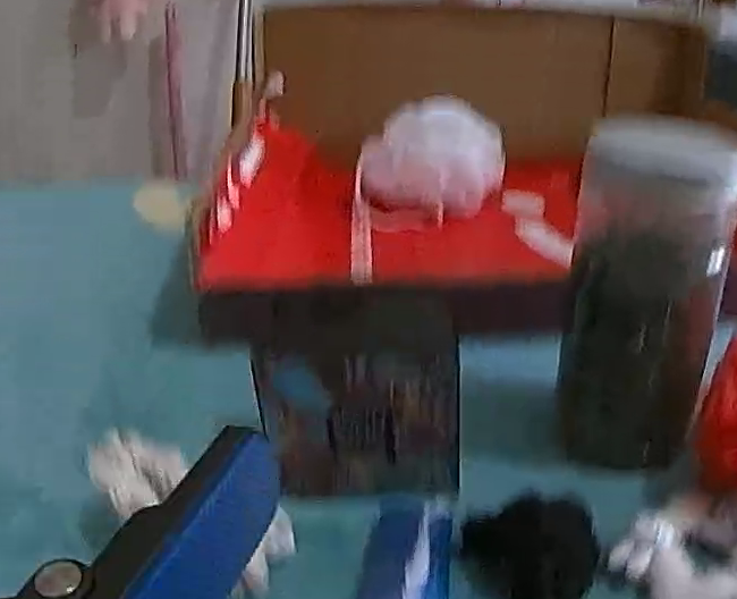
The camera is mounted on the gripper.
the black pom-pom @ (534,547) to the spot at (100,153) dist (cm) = 149.9
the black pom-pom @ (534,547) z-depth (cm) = 19.7
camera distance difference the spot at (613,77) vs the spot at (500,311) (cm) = 19.6
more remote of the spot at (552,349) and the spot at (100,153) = spot at (100,153)
